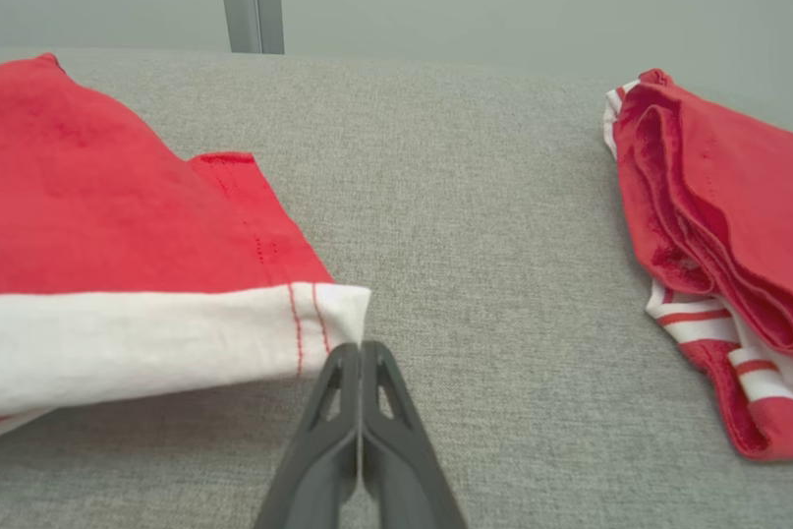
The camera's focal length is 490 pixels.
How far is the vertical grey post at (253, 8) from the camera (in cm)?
61.2
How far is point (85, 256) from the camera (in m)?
0.147
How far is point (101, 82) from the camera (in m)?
0.292
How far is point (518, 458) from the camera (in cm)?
14.1
